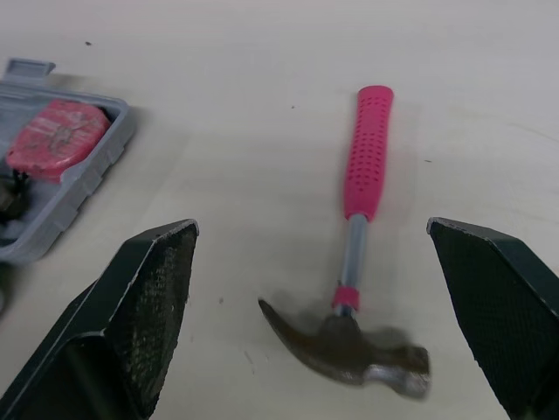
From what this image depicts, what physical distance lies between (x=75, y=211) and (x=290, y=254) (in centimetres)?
12.9

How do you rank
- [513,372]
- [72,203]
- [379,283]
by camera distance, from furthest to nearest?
[72,203]
[379,283]
[513,372]

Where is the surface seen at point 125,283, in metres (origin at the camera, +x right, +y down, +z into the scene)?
(-0.028, 0.014, 0.062)

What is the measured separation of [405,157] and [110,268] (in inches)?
7.45

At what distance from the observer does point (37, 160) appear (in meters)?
0.208

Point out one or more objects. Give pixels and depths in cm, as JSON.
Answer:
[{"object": "pink-handled hammer", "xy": [362, 189], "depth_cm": 19.2}]

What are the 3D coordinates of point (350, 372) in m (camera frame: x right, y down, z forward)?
(0.028, 0.063, 0.130)

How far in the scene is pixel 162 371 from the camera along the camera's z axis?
0.073m

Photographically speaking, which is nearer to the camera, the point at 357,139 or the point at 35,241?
the point at 35,241

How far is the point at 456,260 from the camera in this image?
87 mm

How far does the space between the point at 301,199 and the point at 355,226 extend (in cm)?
3.6

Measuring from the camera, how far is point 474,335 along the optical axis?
7.8 centimetres

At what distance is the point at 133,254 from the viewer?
0.068 meters

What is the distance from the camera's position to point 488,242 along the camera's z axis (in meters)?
0.073

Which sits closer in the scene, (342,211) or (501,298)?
(501,298)

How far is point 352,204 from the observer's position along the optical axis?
0.187 meters

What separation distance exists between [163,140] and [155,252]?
188mm

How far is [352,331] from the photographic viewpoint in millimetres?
144
